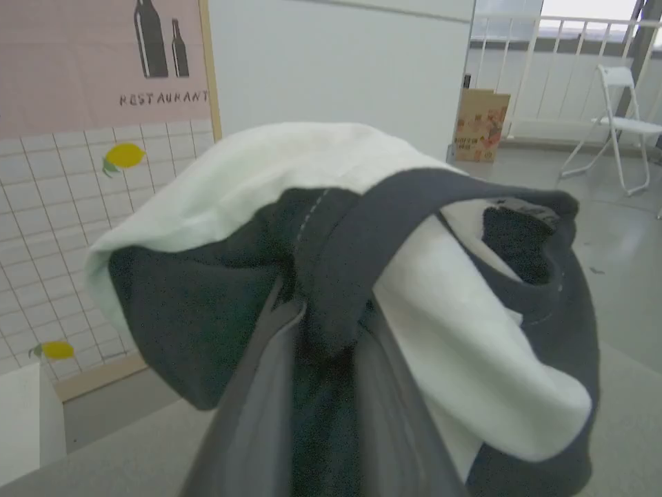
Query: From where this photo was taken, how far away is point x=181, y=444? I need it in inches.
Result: About 13.7 in.
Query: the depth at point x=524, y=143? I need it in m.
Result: About 3.591 m.
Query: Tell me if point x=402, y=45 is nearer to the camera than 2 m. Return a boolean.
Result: True
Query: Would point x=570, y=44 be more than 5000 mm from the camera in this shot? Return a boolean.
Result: False
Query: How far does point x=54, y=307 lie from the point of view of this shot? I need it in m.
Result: About 0.646 m.
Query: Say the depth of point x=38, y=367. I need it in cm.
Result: About 66.1 cm.
